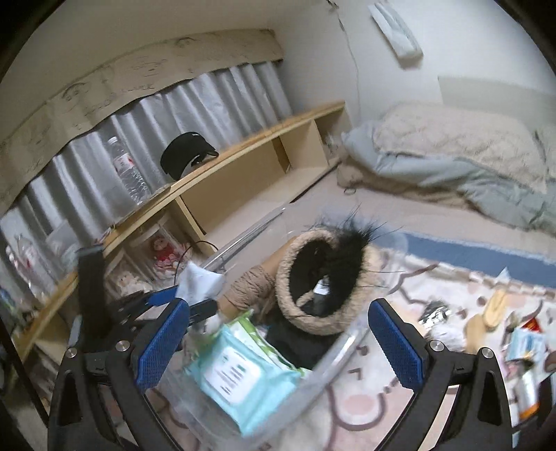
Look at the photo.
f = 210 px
Guess how far the spot at (x=304, y=356) is from the lens.
24.6 centimeters
What's the camera's distance to the sachet at (x=202, y=281)?
23.3 centimeters
Which is nearer in depth, the spot at (x=171, y=283) or the spot at (x=339, y=304)?
the spot at (x=339, y=304)
Need depth of the spot at (x=382, y=180) from the camera.
69.7 centimeters
What distance separates the spot at (x=381, y=367) from the camera?
29.2 centimeters
Say how far the sachet at (x=202, y=281) is from the spot at (x=171, y=283).
50.6 centimeters
How much distance separates the camera from the spot at (x=102, y=166)?
57.9 centimeters
